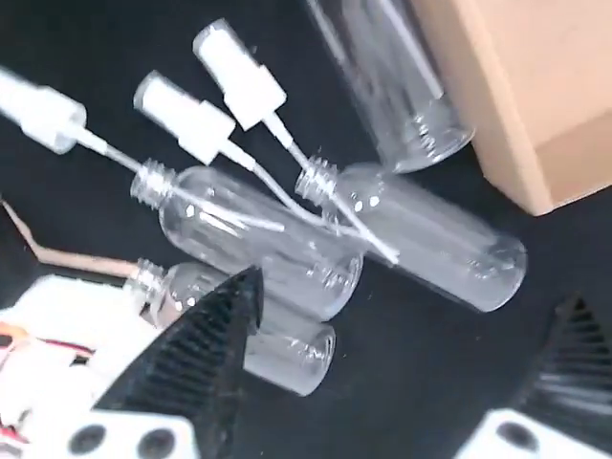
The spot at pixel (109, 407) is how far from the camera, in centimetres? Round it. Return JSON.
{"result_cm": 8}
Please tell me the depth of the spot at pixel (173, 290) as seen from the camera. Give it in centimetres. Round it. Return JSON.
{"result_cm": 22}
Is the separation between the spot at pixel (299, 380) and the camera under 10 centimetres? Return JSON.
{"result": false}
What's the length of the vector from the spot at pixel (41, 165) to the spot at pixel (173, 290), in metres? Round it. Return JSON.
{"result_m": 0.09}
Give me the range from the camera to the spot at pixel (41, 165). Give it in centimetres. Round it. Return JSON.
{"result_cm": 21}
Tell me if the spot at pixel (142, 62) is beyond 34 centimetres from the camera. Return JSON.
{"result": false}
